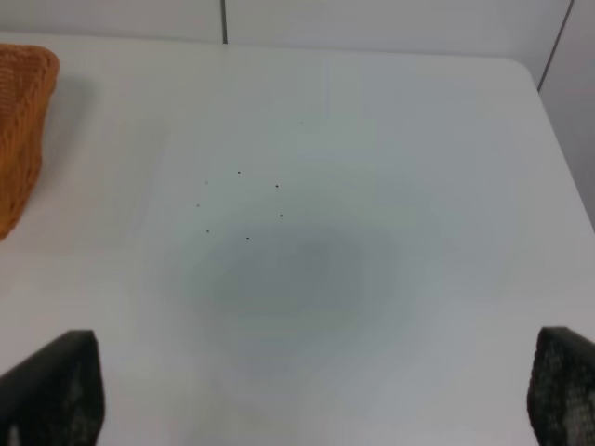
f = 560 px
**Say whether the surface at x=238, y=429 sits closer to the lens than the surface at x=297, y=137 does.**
Yep

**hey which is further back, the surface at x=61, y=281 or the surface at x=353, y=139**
My answer is the surface at x=353, y=139.

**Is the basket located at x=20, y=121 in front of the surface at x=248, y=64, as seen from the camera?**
Yep

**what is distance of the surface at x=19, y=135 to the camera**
About 47.3 cm.

